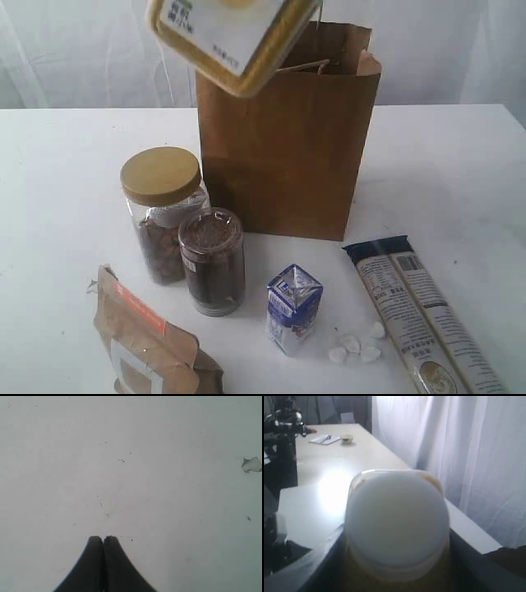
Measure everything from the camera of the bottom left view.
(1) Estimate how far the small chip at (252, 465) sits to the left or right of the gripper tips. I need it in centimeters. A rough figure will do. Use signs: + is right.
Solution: +16
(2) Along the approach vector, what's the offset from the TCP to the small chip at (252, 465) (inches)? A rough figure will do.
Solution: 7
